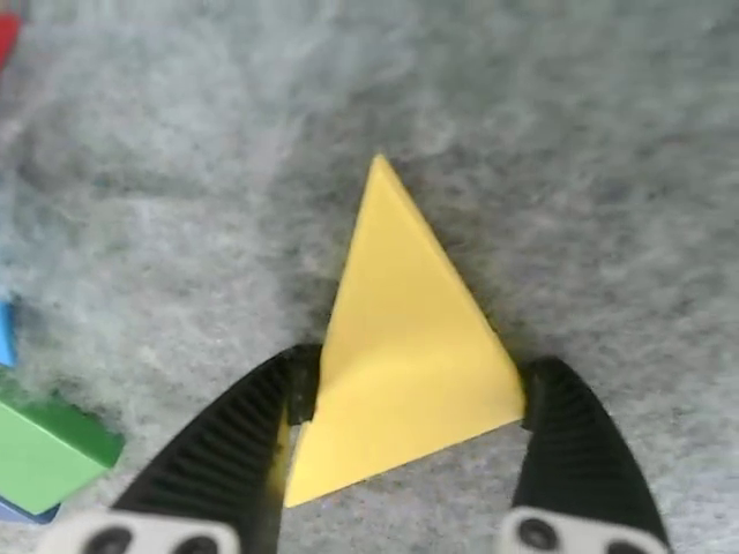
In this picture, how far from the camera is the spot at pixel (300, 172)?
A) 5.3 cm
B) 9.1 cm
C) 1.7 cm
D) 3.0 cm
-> B) 9.1 cm
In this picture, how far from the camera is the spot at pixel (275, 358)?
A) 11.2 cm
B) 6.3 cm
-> A) 11.2 cm
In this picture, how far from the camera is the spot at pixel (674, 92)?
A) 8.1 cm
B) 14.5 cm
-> A) 8.1 cm
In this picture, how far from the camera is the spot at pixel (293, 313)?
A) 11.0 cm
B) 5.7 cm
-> A) 11.0 cm
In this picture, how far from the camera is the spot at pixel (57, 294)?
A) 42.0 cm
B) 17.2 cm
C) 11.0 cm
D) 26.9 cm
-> C) 11.0 cm
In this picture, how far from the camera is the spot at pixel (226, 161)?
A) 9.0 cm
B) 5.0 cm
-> A) 9.0 cm
